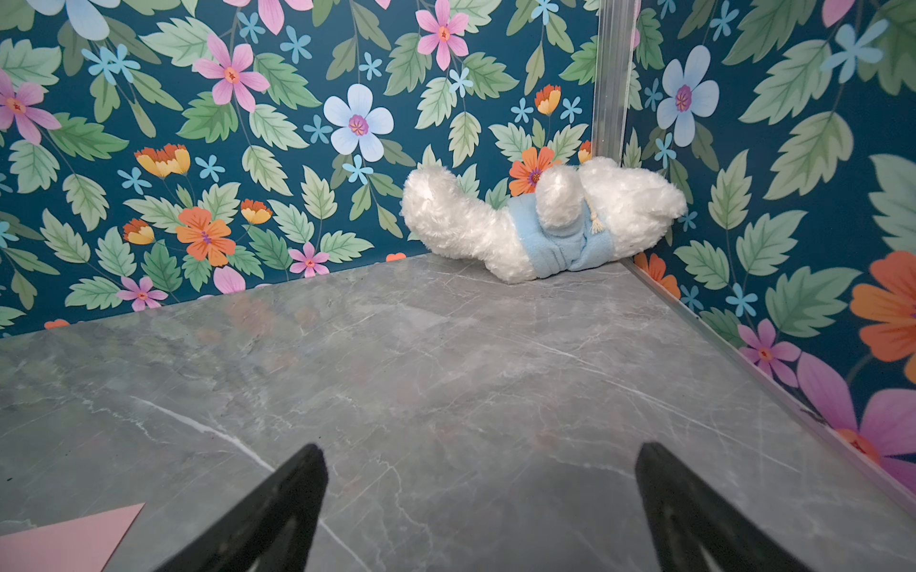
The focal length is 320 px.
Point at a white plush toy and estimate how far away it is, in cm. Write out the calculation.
Position in the image: (599, 211)
Opposite edges: (410, 228), (685, 213)
Apparent span = sqrt((685 - 410)**2 + (228 - 213)**2) = 275 px
Physical span ~ 27.8 cm
Distance from the camera = focal length * physical span / apparent span = 320 * 27.8 / 275 = 32.3 cm
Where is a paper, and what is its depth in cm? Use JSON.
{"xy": [93, 531], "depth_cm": 21.9}
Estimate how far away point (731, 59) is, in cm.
28.8
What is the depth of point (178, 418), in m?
0.290
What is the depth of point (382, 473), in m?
0.225
